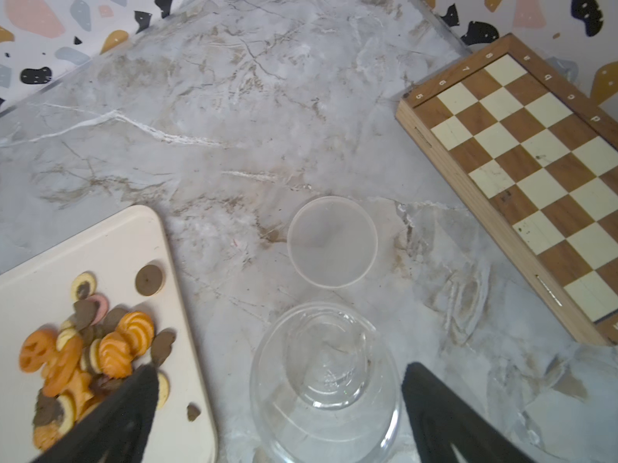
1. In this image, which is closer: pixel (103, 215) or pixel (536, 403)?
Between pixel (103, 215) and pixel (536, 403), the lens is nearest to pixel (536, 403).
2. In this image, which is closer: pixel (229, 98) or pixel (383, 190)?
Between pixel (229, 98) and pixel (383, 190), the lens is nearest to pixel (383, 190).
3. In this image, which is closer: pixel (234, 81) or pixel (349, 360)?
Between pixel (234, 81) and pixel (349, 360), the lens is nearest to pixel (349, 360).
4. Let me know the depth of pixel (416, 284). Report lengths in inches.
The depth at pixel (416, 284) is 9.7 inches.
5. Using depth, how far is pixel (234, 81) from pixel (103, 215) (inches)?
In the real scene, pixel (234, 81) and pixel (103, 215) are separated by 9.1 inches, point to point.
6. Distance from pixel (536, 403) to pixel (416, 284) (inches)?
A straight line from pixel (416, 284) to pixel (536, 403) would be 4.4 inches long.
